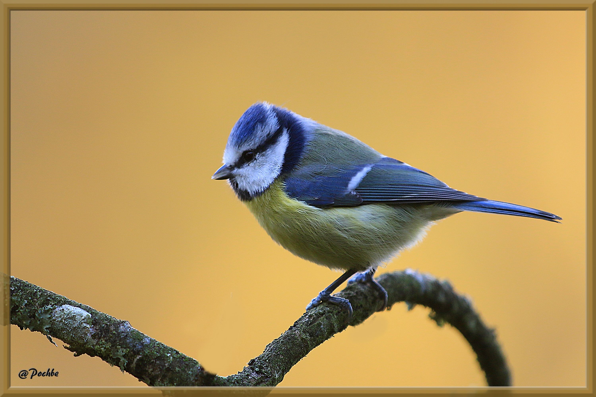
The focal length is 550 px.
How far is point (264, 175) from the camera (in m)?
0.180
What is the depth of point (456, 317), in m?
0.203
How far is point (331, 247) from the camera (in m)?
0.172
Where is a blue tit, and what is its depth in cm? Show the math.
Location: (338, 195)
Endpoints: (223, 155), (555, 221)
Size in pixels = sqrt((555 - 223)^2 + (221 - 155)^2) = 338 px
Physical size ≈ 11.0 cm
Distance from the camera = focal length * physical size / size in pixels = 550 * 11.0 / 338 = 17.9 cm
